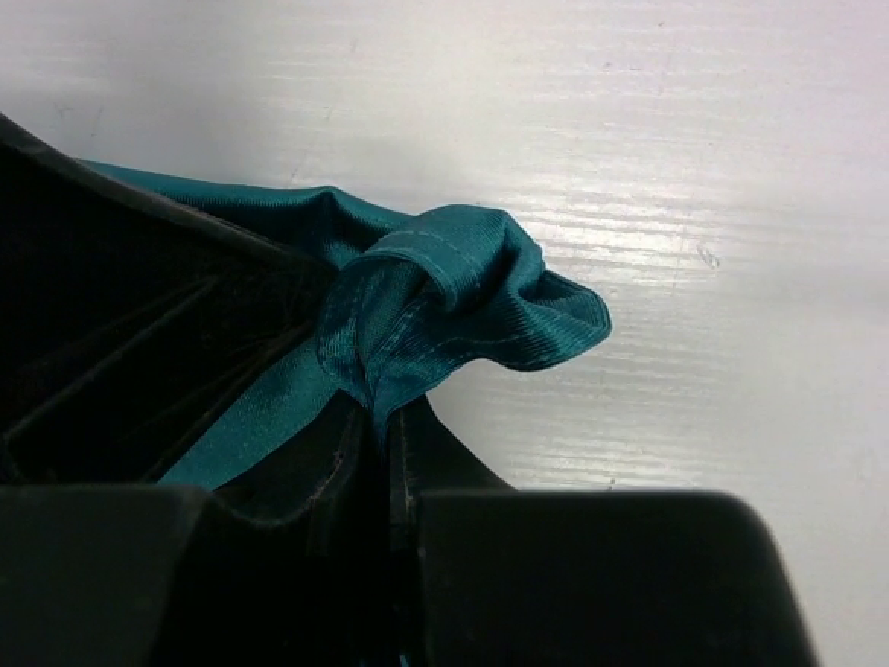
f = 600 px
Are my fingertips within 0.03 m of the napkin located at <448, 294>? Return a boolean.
False
